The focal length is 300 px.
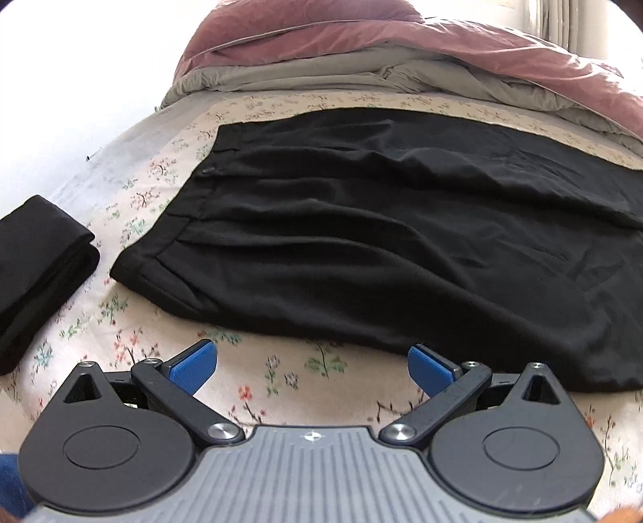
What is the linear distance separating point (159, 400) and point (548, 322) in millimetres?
253

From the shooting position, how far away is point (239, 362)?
0.199 m

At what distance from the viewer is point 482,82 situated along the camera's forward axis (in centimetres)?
49.8

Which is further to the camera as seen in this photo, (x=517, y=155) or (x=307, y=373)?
(x=517, y=155)

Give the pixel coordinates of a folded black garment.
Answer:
[40, 274]

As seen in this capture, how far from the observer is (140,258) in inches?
10.15

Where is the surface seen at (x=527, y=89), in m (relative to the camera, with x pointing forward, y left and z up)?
(0.474, -0.497, 0.432)

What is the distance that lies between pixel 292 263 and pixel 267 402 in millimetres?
112

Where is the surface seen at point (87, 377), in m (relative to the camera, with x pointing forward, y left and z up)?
(0.073, 0.076, -0.035)

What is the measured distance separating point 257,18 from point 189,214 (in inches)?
24.93

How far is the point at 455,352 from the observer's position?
0.183m

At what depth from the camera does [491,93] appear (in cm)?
50.0

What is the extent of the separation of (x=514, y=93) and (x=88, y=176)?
928mm

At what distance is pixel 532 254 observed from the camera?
0.226m

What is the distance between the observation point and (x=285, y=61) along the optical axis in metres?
0.617

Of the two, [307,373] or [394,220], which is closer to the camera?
[307,373]

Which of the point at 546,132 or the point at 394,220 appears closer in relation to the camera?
the point at 394,220

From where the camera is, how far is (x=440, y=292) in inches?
7.55

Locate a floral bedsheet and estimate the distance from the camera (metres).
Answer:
(281, 382), 0.188 metres
